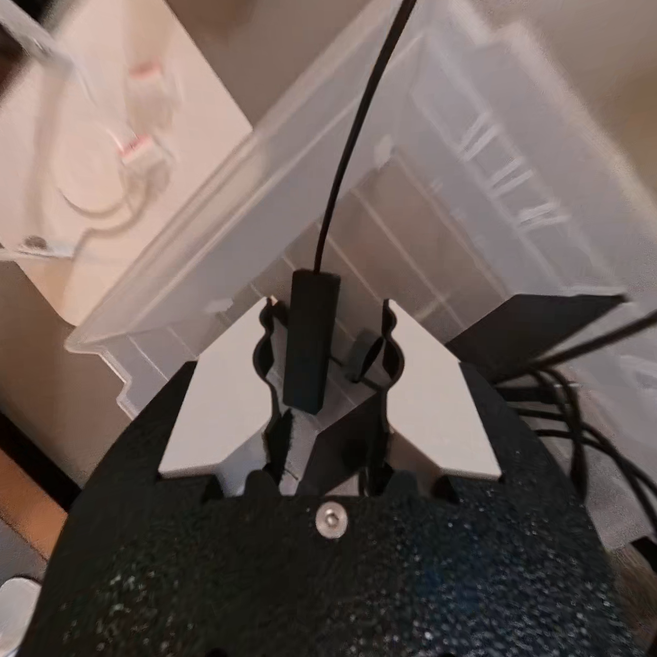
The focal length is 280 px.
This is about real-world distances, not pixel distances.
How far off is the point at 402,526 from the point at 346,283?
17.3 cm

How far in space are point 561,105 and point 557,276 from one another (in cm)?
8.3

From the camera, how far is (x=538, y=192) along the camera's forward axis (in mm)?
120

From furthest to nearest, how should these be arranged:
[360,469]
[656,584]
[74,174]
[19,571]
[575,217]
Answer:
[656,584]
[19,571]
[74,174]
[360,469]
[575,217]

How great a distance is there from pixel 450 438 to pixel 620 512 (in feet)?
0.667

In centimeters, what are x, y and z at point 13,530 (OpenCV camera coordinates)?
(-26.5, 17.0, 23.2)

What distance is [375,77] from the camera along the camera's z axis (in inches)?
4.20

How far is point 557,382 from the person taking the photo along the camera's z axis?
0.586 ft

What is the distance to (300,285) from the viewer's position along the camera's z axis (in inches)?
7.35

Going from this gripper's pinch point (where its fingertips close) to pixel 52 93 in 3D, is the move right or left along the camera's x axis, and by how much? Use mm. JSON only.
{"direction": "left", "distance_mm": 202}

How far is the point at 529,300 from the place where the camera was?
0.169 m

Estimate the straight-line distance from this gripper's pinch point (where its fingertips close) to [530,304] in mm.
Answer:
121

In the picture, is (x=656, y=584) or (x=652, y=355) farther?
(x=656, y=584)

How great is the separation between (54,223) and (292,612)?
0.306 metres

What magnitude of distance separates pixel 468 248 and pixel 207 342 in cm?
20.9

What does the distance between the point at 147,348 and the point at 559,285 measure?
0.749 ft

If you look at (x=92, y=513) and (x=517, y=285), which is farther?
(x=517, y=285)

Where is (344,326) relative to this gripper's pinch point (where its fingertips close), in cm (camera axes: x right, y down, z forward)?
(1.2, 1.4, 6.2)

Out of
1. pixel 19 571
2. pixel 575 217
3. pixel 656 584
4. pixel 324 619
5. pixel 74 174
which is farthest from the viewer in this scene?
pixel 656 584

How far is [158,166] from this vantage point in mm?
204

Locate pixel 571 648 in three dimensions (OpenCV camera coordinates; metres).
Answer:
(0.033, 0.043, 0.037)

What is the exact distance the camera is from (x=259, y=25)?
183 mm

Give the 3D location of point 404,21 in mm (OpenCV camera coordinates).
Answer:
(26, -104, 93)

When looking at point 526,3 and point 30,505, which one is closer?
point 526,3

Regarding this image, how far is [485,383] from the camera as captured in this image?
84mm

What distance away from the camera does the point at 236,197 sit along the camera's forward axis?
0.119 meters

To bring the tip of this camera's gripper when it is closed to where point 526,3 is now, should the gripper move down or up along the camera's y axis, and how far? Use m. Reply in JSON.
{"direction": "up", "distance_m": 0.177}
